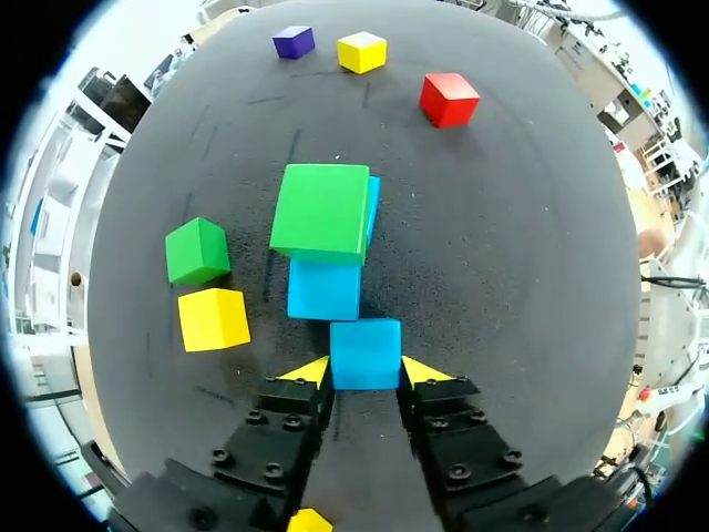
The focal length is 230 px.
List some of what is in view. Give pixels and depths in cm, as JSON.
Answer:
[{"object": "loose green cube", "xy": [197, 251], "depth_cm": 10.0}, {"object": "yellow cube", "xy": [212, 319], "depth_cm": 9.6}, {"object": "blue cube", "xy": [366, 353], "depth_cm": 9.8}]

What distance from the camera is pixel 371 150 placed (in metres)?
0.137

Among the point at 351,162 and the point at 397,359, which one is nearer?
the point at 397,359

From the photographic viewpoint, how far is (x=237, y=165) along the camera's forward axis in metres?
0.139

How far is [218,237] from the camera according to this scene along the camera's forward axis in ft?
0.399

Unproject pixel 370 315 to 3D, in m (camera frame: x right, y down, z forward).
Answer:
(0.003, 0.024, 0.124)

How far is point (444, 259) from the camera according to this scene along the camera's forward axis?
0.127 metres

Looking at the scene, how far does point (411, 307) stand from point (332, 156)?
105 millimetres

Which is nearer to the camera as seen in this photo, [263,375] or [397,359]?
[397,359]

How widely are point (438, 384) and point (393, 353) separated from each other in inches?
1.14

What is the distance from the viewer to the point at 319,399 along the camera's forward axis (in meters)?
0.075

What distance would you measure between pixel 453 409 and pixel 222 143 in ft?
0.729

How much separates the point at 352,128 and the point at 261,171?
0.227ft

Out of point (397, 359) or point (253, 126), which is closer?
point (397, 359)

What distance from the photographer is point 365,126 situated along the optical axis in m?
0.140

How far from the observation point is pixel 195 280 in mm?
115

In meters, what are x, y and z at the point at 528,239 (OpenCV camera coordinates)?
(0.110, -0.021, 0.128)

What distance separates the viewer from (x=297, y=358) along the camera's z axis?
122 mm
